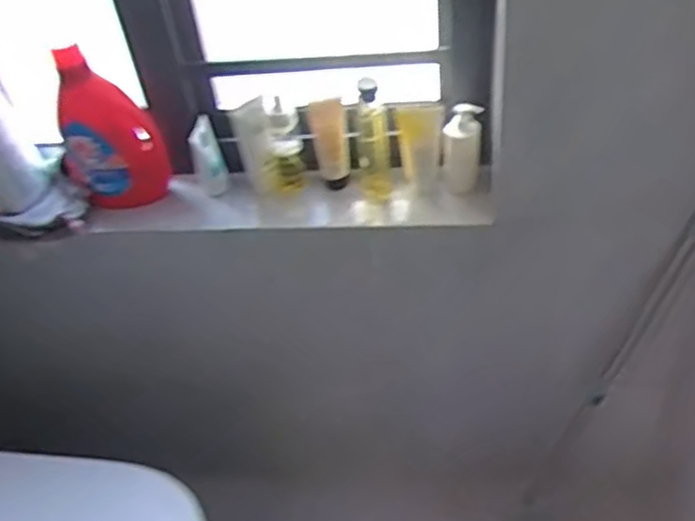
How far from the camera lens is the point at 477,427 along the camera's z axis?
1550mm

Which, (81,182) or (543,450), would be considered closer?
(81,182)

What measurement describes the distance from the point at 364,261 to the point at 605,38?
1.862 feet

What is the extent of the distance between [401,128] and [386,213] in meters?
0.159

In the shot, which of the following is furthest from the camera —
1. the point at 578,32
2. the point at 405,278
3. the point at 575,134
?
the point at 405,278

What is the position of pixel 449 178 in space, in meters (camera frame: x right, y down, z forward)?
(0.172, -0.138, 1.251)

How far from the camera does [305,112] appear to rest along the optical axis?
3.961 ft

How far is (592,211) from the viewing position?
1251mm

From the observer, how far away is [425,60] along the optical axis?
48.23 inches

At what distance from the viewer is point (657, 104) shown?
110.6 centimetres

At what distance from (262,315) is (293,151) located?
0.403m

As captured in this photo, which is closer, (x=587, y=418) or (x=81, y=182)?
(x=81, y=182)

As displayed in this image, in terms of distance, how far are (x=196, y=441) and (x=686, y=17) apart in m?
1.355

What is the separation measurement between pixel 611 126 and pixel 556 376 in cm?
52.2

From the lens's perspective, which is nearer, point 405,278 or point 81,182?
point 81,182

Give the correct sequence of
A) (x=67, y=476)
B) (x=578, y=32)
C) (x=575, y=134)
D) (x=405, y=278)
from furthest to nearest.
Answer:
(x=405, y=278)
(x=67, y=476)
(x=575, y=134)
(x=578, y=32)

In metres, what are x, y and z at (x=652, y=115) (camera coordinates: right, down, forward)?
(0.458, -0.218, 1.115)

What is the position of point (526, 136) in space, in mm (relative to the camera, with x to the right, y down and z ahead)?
(283, -196, 1170)

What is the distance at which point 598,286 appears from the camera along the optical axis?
131.2 cm

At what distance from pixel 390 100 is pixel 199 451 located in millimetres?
1021

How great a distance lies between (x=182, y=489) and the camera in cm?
123.6

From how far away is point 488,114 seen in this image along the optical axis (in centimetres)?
115.6

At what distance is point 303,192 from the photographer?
4.292ft
